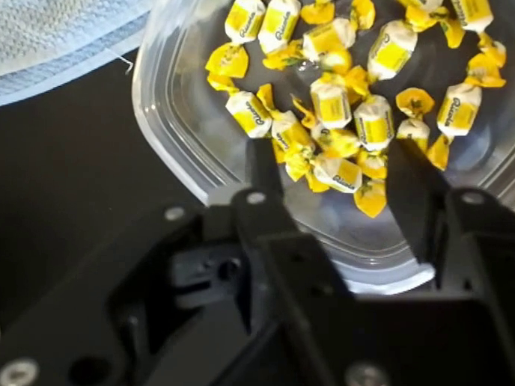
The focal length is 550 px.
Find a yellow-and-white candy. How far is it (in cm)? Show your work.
Pixel: (394, 46)
Opposite edges: (375, 80), (406, 24)
Size in the image = sqrt((406 - 375)^2 + (80 - 24)^2) = 64 px
True size: about 2.9 cm
Distance from the camera = focal length * true size / size in the image = 550 * 2.9 / 64 = 24.9 cm
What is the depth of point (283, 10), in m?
0.26
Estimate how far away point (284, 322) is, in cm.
8.5
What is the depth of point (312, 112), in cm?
27.5
